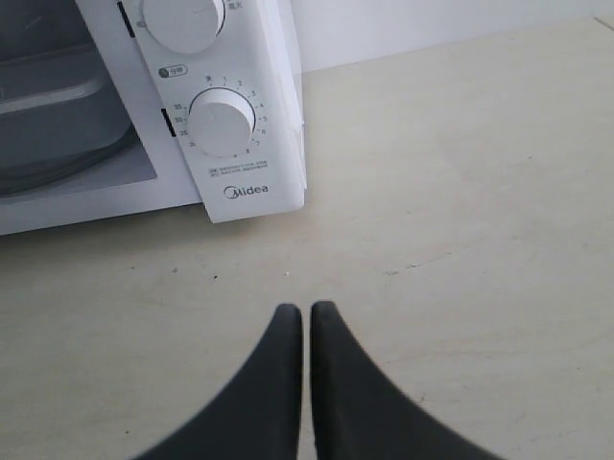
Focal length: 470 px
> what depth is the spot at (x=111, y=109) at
Estimated at 429 millimetres.
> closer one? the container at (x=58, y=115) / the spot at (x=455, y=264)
The spot at (x=455, y=264) is closest.
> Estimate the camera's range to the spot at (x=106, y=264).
Approximately 413 millimetres.
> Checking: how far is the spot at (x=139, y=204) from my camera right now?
Somewhere near 416 millimetres.
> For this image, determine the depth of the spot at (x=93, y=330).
Its depth is about 356 millimetres.
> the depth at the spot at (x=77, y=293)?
390 millimetres, roughly.
